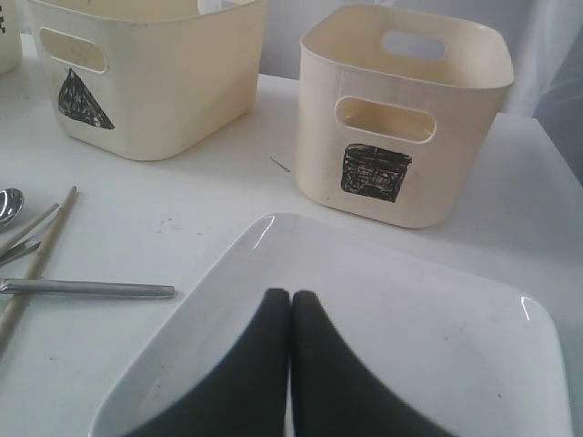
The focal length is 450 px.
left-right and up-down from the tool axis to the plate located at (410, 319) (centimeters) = right: 9.1, down: 12.7
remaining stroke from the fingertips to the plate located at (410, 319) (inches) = 7.1
